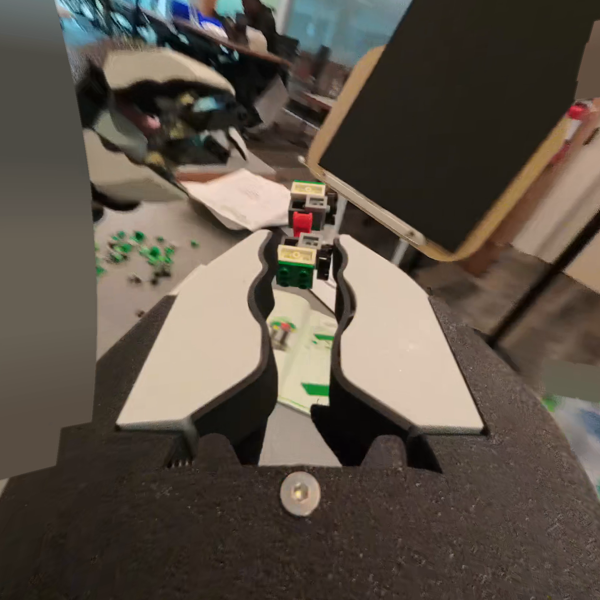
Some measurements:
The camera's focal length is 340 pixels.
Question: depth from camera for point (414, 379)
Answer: 7.3 cm

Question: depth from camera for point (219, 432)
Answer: 7.0 cm

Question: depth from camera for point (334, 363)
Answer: 7.7 cm

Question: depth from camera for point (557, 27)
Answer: 36.1 cm

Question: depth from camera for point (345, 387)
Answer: 7.2 cm

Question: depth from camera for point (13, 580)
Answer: 4.9 cm

